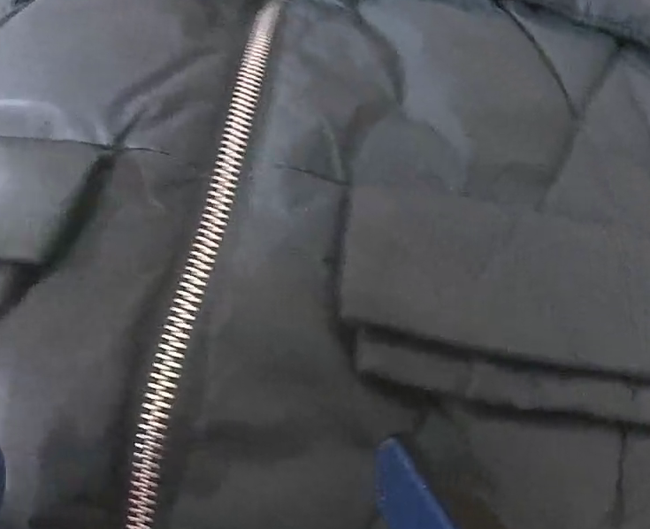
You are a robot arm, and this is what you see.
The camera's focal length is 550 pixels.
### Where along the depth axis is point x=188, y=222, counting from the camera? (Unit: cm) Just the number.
14.5

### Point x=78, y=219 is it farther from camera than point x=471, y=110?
No.

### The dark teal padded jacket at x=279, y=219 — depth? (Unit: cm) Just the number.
14.6

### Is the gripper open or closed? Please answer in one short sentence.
The gripper is open, as its blue tips are apart.

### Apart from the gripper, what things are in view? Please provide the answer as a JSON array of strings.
["dark garment", "metal zipper", "fabric flaps"]

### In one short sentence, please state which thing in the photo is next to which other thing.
The metal zipper is next to a dark fabric flap on its right.

